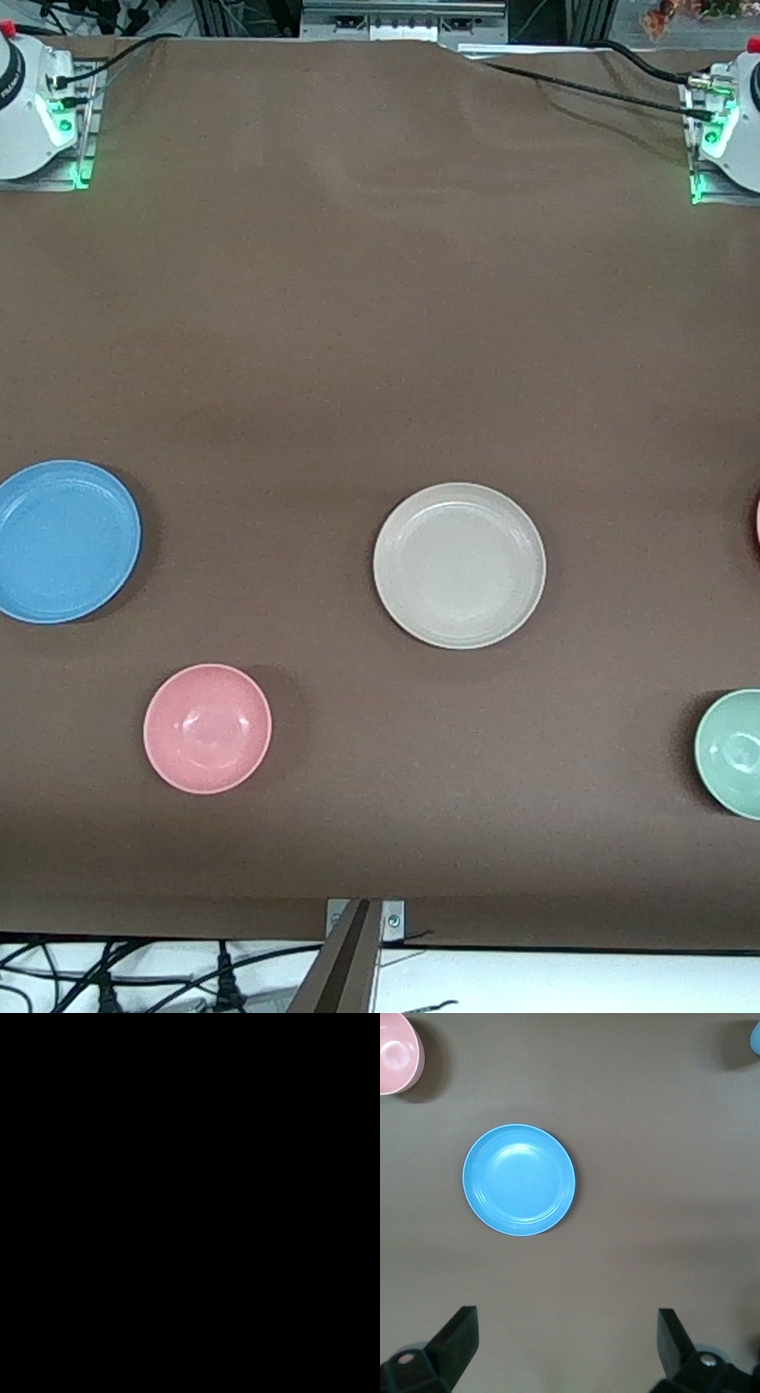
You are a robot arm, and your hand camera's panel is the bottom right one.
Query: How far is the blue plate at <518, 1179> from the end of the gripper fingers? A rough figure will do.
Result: approximately 42 centimetres
